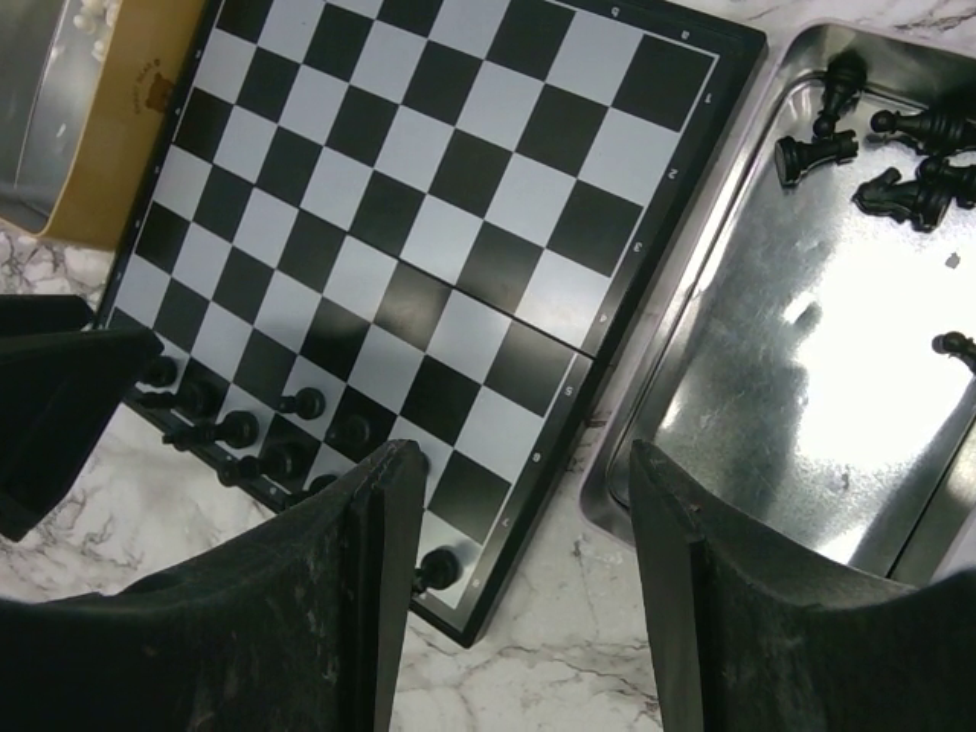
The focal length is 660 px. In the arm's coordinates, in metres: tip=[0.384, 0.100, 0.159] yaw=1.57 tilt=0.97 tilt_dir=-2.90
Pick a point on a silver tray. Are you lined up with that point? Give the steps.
Silver tray: at (792, 392)
Spot straight below the gripper: (640, 433)
Gap right in the picture ~ 0.058 m
Gap up in the picture ~ 0.016 m
Picture right, in the arm's axes = (cos(yaw), sin(yaw)) = (cos(1.57), sin(1.57)) = (0.001, 1.000)
Picture up, in the arm's axes = (-sin(yaw), cos(yaw)) = (-1.000, 0.001)
Move = gap right * picture right + gap up * picture up = 0.058 * (0.001, 1.000) + 0.016 * (-1.000, 0.001) = (-0.016, 0.058) m
Target = tip + move = (0.384, 0.100) + (-0.016, 0.058) = (0.368, 0.158) m
Distance to move = sqrt((-0.016)**2 + 0.058**2) = 0.060 m
Lined up (within 0.02 m)? 0.060 >= 0.02, so no
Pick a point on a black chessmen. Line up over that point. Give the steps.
Black chessmen: at (801, 156)
Spot straight below the gripper: (640, 433)
Gap right in the picture ~ 0.064 m
Gap up in the picture ~ 0.105 m
Picture right, in the arm's axes = (cos(yaw), sin(yaw)) = (cos(1.57), sin(1.57)) = (0.001, 1.000)
Picture up, in the arm's axes = (-sin(yaw), cos(yaw)) = (-1.000, 0.001)
Move = gap right * picture right + gap up * picture up = 0.064 * (0.001, 1.000) + 0.105 * (-1.000, 0.001) = (-0.105, 0.064) m
Target = tip + move = (0.384, 0.100) + (-0.105, 0.064) = (0.279, 0.164) m
Distance to move = sqrt((-0.105)**2 + 0.064**2) = 0.123 m
Lined up before moving (within 0.02 m)? 0.123 >= 0.02, so no
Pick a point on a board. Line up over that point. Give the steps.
Board: at (432, 156)
Spot straight below the gripper: (640, 433)
Gap right in the picture ~ -0.090 m
Gap up in the picture ~ 0.124 m
Picture right, in the arm's axes = (cos(yaw), sin(yaw)) = (cos(1.57), sin(1.57)) = (0.001, 1.000)
Picture up, in the arm's axes = (-sin(yaw), cos(yaw)) = (-1.000, 0.001)
Move = gap right * picture right + gap up * picture up = -0.090 * (0.001, 1.000) + 0.124 * (-1.000, 0.001) = (-0.124, -0.090) m
Target = tip + move = (0.384, 0.100) + (-0.124, -0.090) = (0.260, 0.010) m
Distance to move = sqrt((-0.124)**2 + (-0.090)**2) = 0.153 m
Lined up before moving (within 0.02 m)? 0.153 >= 0.02, so no
